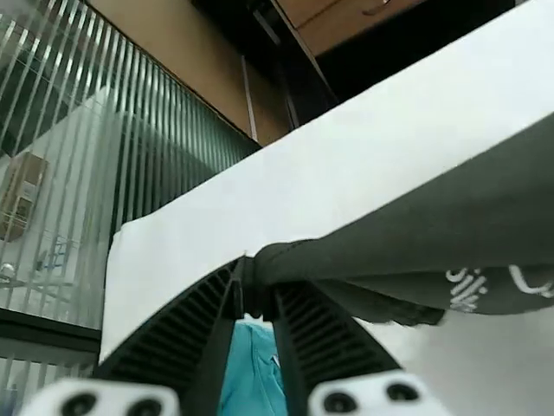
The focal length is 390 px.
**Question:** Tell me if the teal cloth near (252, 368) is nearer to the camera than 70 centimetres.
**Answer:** Yes

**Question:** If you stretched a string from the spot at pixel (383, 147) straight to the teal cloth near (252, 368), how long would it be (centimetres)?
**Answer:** 28

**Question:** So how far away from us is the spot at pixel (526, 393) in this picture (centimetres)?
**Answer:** 30

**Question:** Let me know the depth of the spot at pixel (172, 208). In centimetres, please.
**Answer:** 58

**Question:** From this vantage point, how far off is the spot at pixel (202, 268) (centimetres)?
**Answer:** 50

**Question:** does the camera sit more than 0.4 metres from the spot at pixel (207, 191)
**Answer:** Yes

